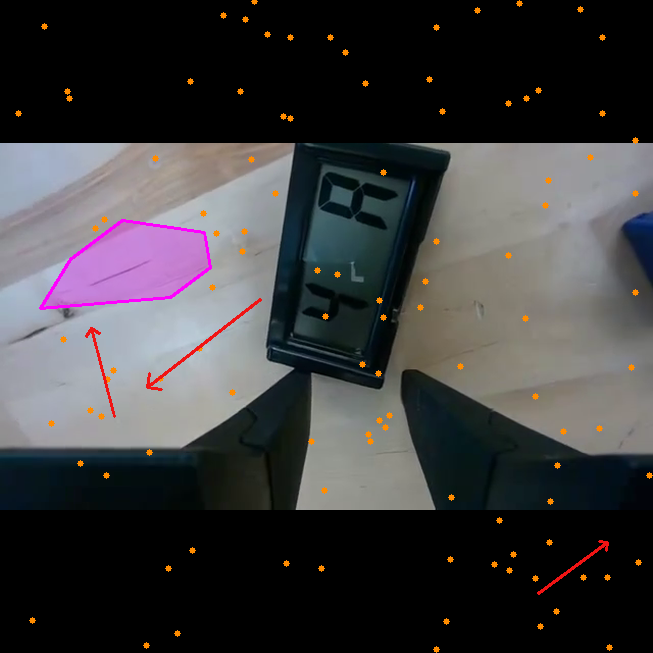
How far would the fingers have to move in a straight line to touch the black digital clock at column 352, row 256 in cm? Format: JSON {"value_cm": 4.9}
